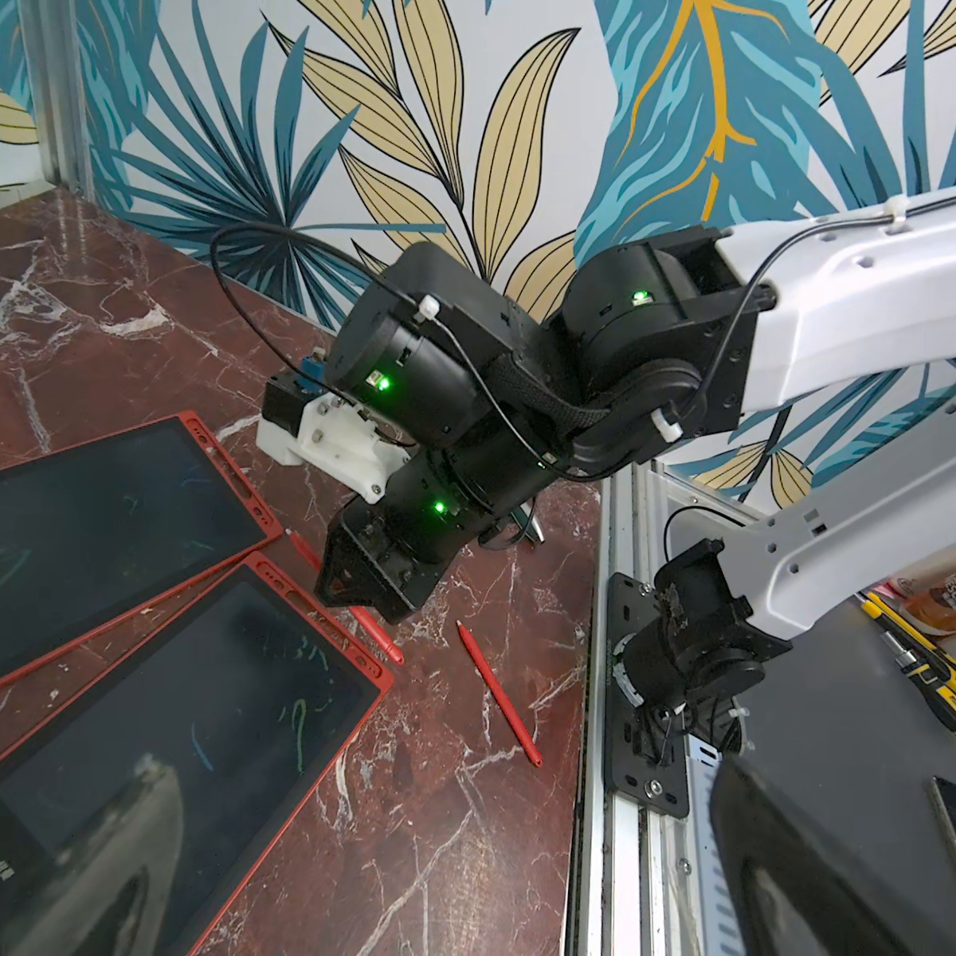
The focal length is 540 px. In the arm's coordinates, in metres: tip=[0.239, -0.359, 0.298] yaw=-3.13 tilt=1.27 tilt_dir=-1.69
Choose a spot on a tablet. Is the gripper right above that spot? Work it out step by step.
Tablet: at (18, 559)
Going straight down, the gripper lands at: (252, 947)
Error right in the image: about -0.195 m
Error up in the image: about 0.182 m
Image right, in the arm's axes = (cos(yaw), sin(yaw)) = (cos(-3.13), sin(-3.13)) = (-1.000, -0.012)
Image up, in the arm's axes = (-sin(yaw), cos(yaw)) = (0.012, -1.000)
Move = error right * image right + error up * image up = -0.195 * (-1.000, -0.012) + 0.182 * (0.012, -1.000) = (0.197, -0.180) m
Goal = tip + move = (0.239, -0.359) + (0.197, -0.180) = (0.436, -0.539) m
Length of the move = sqrt(0.197^2 + (-0.180)^2) = 0.267 m
Lined up (within 0.02 m)? 0.267 >= 0.02, so no
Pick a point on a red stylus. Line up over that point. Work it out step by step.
Red stylus: at (475, 652)
Going straight down, the gripper lands at: (252, 947)
Error right in the image: about 0.135 m
Error up in the image: about 0.180 m
Image right, in the arm's axes = (cos(yaw), sin(yaw)) = (cos(-3.13), sin(-3.13)) = (-1.000, -0.012)
Image up, in the arm's axes = (-sin(yaw), cos(yaw)) = (0.012, -1.000)
Move = error right * image right + error up * image up = 0.135 * (-1.000, -0.012) + 0.180 * (0.012, -1.000) = (-0.133, -0.182) m
Goal = tip + move = (0.239, -0.359) + (-0.133, -0.182) = (0.106, -0.541) m
Length of the move = sqrt((-0.133)^2 + (-0.182)^2) = 0.225 m
Lined up before moving (within 0.02 m)? 0.225 >= 0.02, so no
